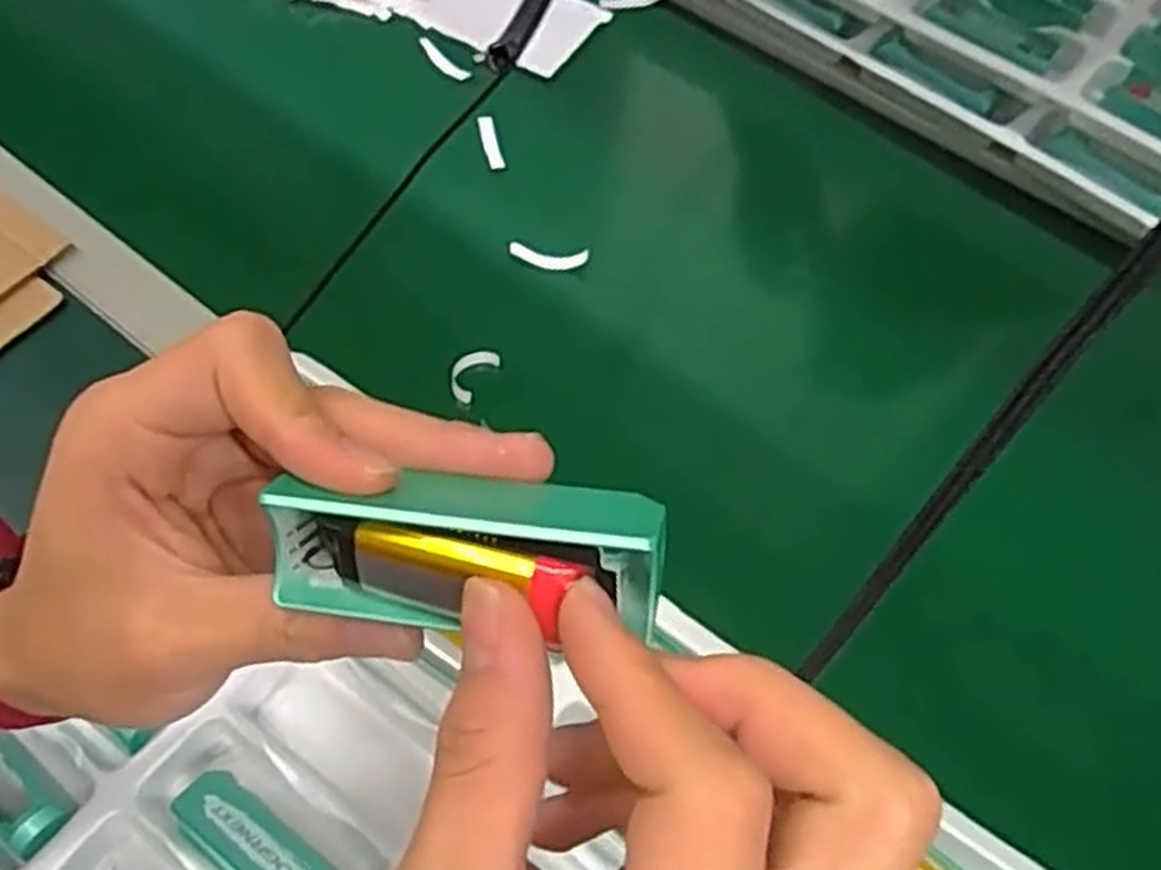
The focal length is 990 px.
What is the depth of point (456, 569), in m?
0.18
